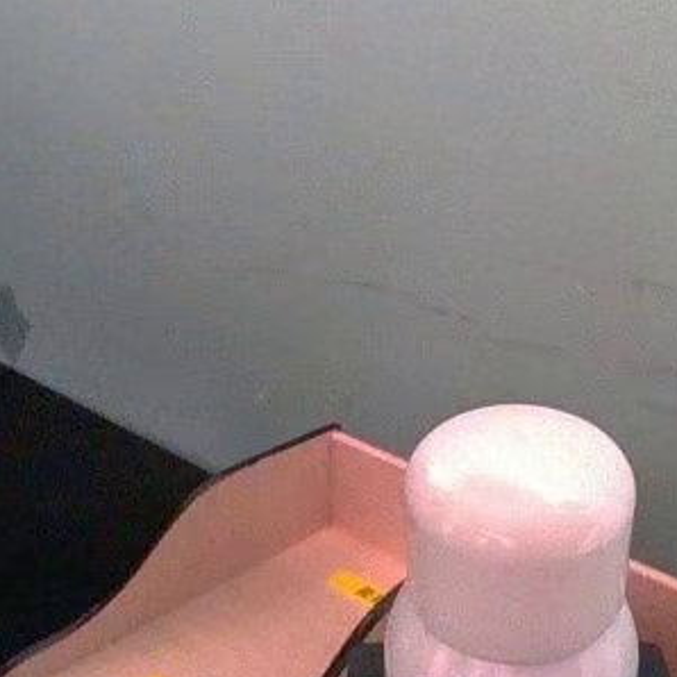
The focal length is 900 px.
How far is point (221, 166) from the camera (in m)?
0.575
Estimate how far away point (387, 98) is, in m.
0.478
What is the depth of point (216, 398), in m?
0.655
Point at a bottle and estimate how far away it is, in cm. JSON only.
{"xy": [507, 634], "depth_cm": 12.4}
